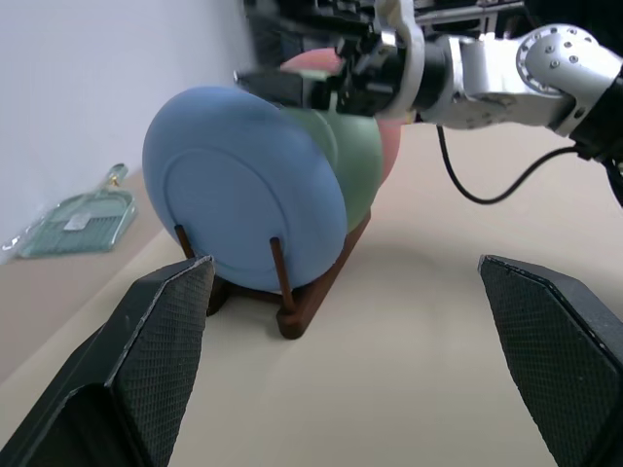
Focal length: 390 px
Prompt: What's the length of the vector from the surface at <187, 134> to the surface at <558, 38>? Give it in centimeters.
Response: Just about 26.2 centimeters.

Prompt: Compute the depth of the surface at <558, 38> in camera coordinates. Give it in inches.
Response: Roughly 10.1 inches.

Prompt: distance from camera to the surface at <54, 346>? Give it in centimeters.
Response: I'd say 36.1 centimeters.

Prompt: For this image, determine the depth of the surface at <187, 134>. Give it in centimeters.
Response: About 27.2 centimeters.

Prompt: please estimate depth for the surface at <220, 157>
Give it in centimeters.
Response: Roughly 26.9 centimeters from the viewpoint.

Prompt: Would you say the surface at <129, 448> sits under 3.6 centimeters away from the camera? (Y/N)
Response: N

